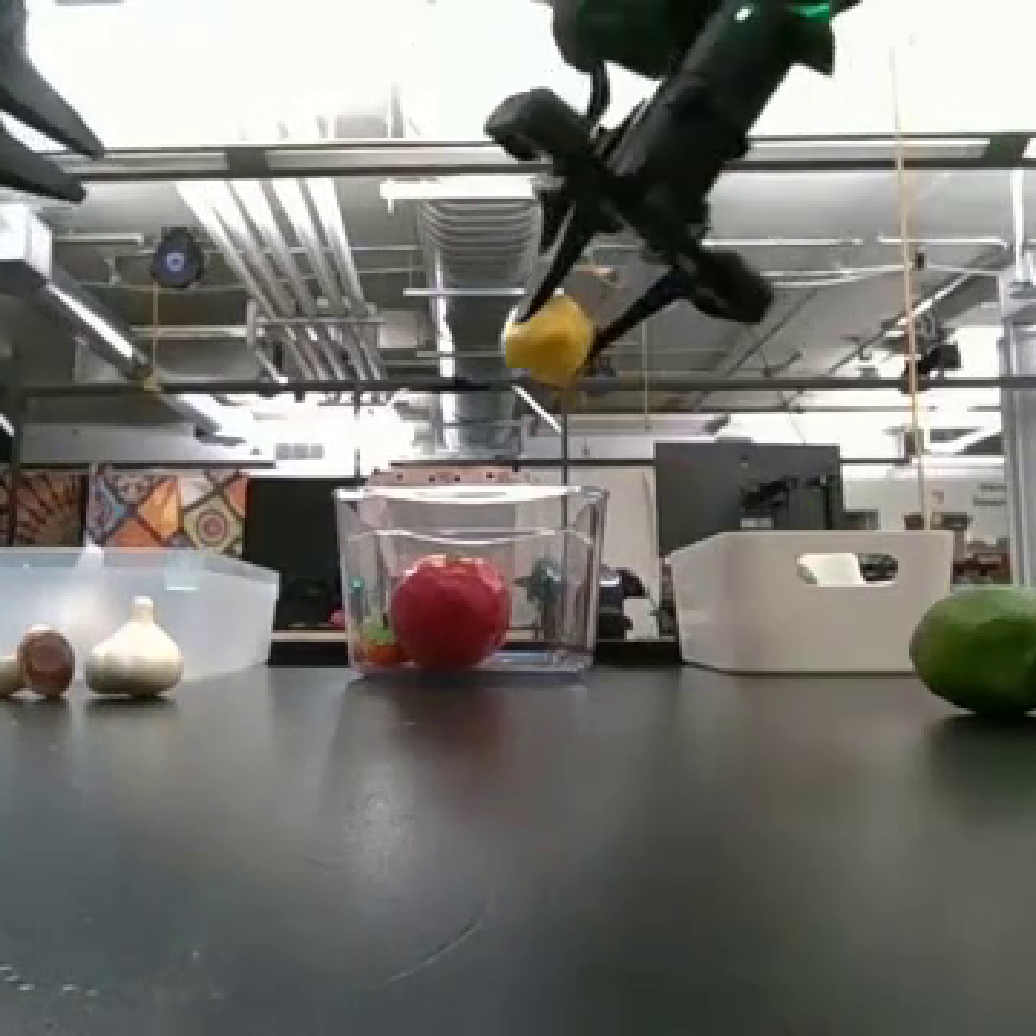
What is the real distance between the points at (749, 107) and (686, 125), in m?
0.038
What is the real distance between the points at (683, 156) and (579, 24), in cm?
11.1
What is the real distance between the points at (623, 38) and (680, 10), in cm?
3.3
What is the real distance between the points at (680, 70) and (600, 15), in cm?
6.2
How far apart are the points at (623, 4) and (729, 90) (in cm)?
8.2
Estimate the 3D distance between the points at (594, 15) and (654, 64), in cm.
4.8
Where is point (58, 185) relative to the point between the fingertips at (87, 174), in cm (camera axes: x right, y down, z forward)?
-1.7, 0.6, 0.1
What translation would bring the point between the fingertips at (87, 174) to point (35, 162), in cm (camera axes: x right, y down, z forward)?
-3.0, -0.7, 0.3
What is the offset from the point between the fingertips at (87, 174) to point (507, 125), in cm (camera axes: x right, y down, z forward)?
23.2, -0.8, -4.7
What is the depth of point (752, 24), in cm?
49.0
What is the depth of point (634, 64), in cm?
53.3
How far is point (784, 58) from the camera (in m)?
0.501
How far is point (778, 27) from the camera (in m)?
0.491
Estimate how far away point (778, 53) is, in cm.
49.6
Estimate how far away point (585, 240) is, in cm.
50.2
